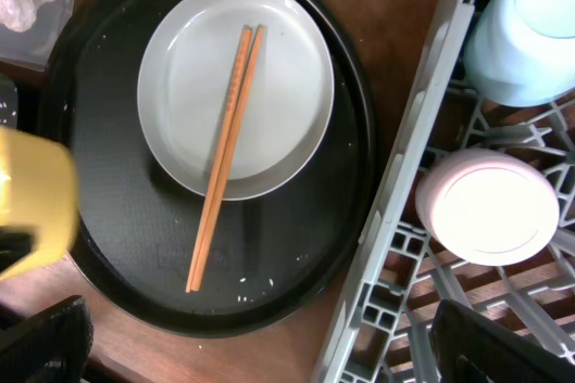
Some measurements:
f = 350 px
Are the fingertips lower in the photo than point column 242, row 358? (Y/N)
N.

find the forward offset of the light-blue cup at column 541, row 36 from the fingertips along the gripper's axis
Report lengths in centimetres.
About 10.9 cm.

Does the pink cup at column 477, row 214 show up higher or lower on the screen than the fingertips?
The pink cup at column 477, row 214 is higher in the photo.

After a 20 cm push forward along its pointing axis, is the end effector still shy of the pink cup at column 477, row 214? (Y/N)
N

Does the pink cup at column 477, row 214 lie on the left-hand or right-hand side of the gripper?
Right, judging by the image.

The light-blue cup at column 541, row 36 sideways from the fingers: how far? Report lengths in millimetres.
Around 134 mm to the right.

